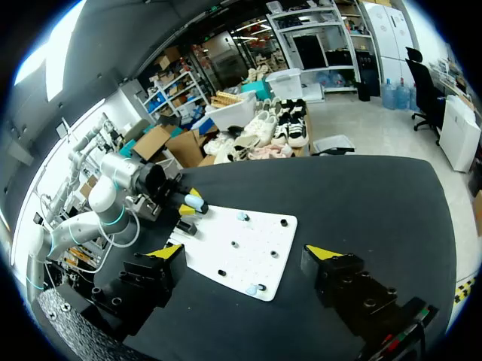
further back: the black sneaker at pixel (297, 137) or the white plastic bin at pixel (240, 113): The white plastic bin.
